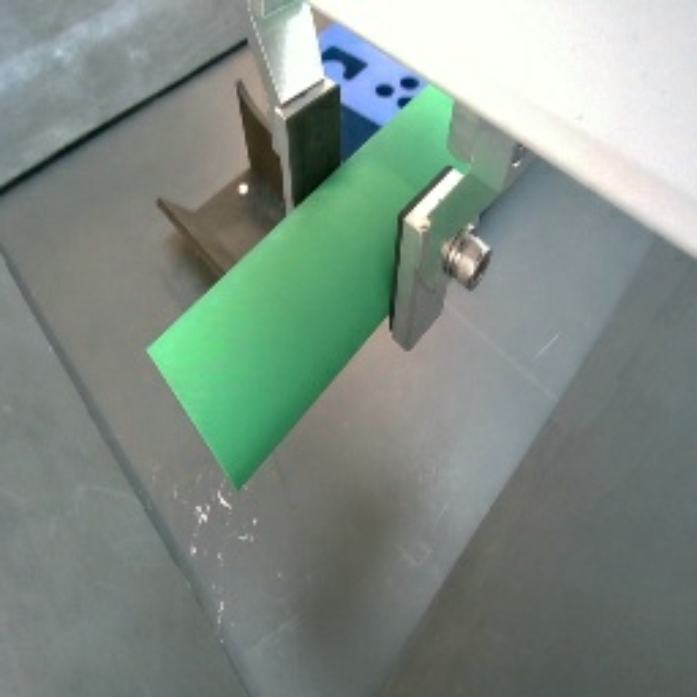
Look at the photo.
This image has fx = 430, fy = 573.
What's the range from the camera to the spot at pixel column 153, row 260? roughly 39.1 cm
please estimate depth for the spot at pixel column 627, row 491 roughly 22.0 cm
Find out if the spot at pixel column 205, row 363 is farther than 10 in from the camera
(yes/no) no
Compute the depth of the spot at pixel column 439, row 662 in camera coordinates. roughly 21.9 cm
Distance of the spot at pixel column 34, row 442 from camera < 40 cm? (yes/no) yes
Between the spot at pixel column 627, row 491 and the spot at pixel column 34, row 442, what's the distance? roughly 35.1 cm
